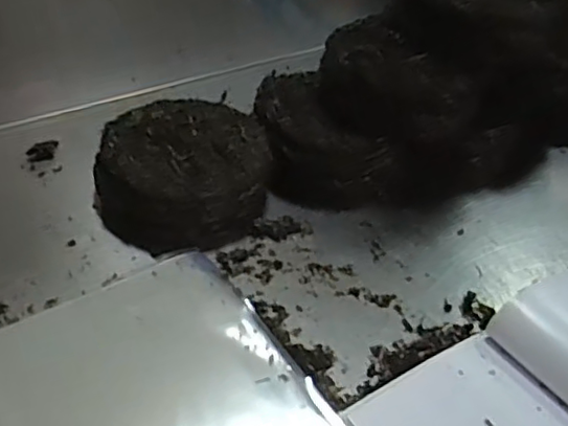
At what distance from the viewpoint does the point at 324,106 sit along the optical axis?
2.959 ft

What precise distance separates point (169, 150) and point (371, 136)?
257 millimetres

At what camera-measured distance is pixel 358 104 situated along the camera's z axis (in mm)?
862

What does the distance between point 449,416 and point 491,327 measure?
0.465 feet

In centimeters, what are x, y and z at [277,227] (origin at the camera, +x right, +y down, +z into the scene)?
(-0.8, 2.0, 83.1)

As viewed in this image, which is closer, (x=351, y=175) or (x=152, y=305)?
(x=152, y=305)

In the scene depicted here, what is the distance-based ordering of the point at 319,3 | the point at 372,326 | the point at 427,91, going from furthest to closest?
1. the point at 319,3
2. the point at 427,91
3. the point at 372,326

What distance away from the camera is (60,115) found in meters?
1.022

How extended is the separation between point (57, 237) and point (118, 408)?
11.19 inches

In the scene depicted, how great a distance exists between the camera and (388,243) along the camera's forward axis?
0.843 m

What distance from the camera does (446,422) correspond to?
610 millimetres

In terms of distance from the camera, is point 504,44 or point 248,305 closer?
point 248,305

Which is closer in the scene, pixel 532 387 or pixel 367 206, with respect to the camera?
pixel 532 387

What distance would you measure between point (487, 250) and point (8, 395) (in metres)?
0.585

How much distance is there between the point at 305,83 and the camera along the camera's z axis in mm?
997

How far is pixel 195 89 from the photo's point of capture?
1.108 meters

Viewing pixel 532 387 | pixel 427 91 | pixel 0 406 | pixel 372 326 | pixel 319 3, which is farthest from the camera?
pixel 319 3

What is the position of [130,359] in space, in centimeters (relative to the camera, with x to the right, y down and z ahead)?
(-15.4, 14.7, 64.6)

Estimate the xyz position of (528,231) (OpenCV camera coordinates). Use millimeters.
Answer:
(322, 27, 880)

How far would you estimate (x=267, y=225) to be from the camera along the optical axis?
82.6 centimetres

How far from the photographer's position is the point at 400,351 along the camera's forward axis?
27.67 inches

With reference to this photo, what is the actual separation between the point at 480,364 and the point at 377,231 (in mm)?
241

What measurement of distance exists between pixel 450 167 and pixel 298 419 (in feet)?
1.624
